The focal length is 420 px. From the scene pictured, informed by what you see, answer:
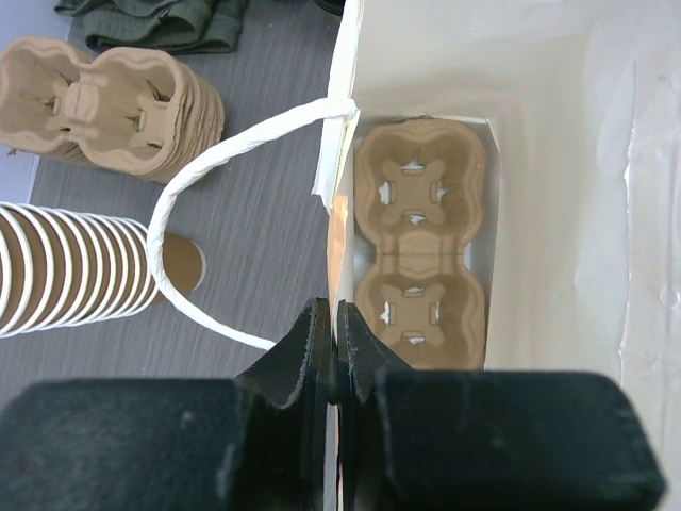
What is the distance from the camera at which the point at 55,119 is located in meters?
0.42

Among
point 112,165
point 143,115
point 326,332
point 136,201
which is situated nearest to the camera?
point 326,332

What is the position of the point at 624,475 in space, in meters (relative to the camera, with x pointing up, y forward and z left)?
(-0.016, 0.030, -0.020)

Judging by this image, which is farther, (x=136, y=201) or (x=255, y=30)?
(x=136, y=201)

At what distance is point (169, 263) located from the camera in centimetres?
37.9

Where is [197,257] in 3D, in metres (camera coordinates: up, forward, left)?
(0.001, 0.434, 0.150)

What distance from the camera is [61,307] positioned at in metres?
0.28

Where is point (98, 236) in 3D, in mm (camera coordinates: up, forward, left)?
(15, 304, 179)

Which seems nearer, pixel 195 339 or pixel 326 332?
pixel 326 332

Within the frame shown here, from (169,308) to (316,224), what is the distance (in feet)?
0.63

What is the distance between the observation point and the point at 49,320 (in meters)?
0.28

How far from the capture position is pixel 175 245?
15.72 inches

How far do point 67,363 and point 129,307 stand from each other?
0.23m

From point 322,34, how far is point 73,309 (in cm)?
33.3

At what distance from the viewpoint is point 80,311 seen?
296 millimetres

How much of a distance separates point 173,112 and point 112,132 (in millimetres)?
86

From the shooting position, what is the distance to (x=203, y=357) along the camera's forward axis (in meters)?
0.45

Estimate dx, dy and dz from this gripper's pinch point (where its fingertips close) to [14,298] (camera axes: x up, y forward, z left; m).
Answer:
(-0.006, 0.092, 0.188)

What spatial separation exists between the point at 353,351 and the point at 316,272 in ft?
1.06

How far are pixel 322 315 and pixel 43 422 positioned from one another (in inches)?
3.74

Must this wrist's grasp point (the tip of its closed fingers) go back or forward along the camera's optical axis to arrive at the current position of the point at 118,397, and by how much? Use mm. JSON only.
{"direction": "back", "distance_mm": 116}

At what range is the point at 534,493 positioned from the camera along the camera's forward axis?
0.095 feet

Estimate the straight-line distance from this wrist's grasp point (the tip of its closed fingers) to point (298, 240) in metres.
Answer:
0.28

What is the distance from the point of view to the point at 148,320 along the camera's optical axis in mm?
468

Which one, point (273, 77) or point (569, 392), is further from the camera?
point (273, 77)

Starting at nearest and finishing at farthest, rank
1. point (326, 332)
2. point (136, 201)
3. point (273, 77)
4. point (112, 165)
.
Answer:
point (326, 332) → point (112, 165) → point (273, 77) → point (136, 201)

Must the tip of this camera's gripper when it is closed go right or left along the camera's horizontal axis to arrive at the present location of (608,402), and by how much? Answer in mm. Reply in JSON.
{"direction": "right", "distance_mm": 25}
